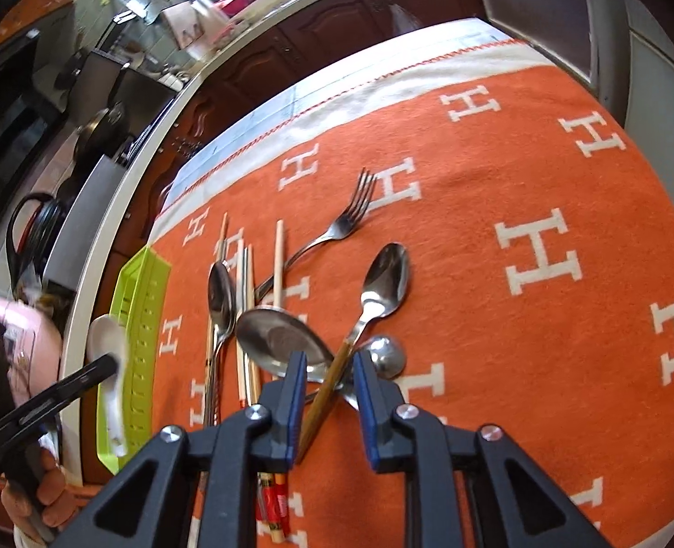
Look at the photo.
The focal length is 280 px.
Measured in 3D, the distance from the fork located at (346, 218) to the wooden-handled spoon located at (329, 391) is 0.12 m.
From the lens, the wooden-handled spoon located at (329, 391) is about 0.15 m away.
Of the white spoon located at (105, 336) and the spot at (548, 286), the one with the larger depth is the white spoon located at (105, 336).
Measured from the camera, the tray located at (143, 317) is 0.28 m away.
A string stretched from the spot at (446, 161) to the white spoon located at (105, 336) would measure 0.31 m.
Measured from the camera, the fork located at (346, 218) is 0.20 m away.
